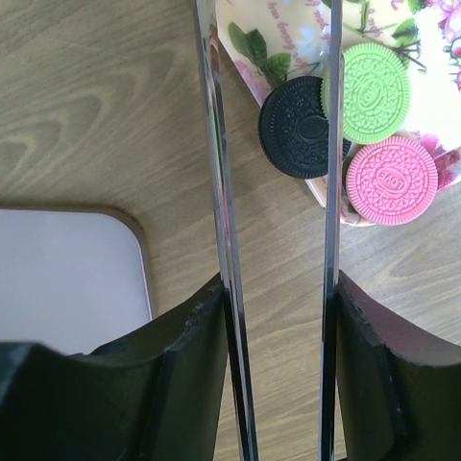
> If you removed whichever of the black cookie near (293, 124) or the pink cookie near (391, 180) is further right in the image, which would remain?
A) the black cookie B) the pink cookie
A)
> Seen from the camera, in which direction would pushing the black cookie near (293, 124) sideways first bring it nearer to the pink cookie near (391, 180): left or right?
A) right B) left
A)
